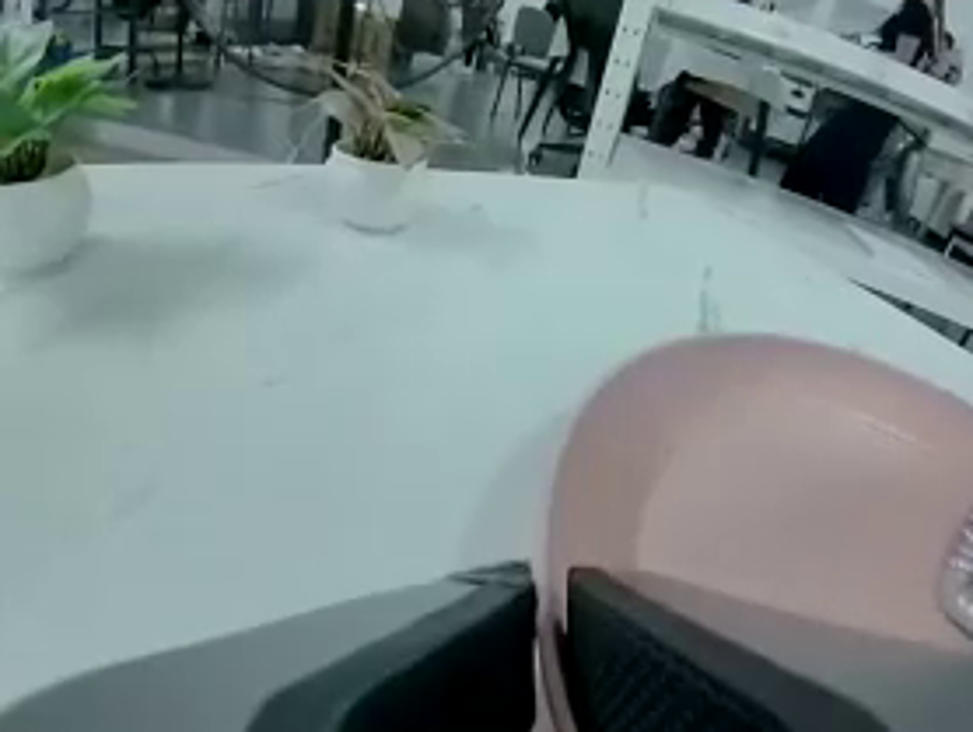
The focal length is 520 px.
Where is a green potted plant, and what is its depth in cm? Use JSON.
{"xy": [386, 138], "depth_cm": 24.8}
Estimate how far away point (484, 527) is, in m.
0.143
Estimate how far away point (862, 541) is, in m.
0.156
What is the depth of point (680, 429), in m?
0.177
